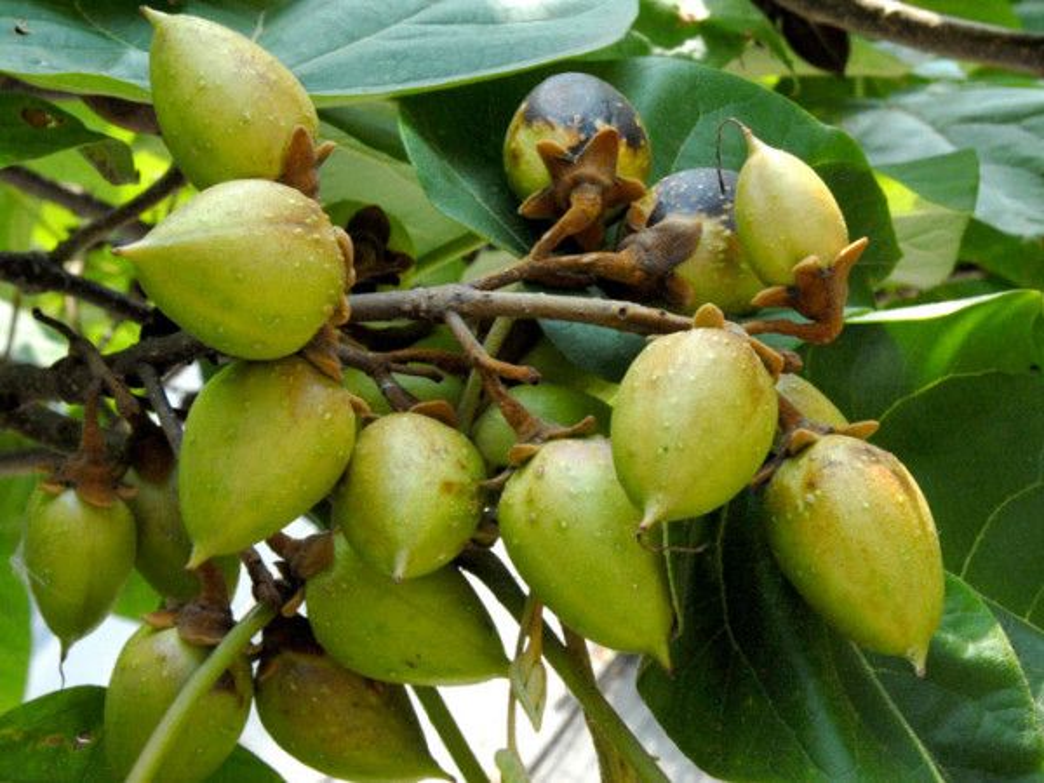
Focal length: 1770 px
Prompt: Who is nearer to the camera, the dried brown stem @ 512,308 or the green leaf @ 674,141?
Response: dried brown stem

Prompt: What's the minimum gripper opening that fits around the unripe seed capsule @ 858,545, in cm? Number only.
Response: 2.3

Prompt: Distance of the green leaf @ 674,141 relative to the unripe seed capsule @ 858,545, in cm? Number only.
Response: 11.9

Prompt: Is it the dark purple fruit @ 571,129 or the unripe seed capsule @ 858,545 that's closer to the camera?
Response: unripe seed capsule

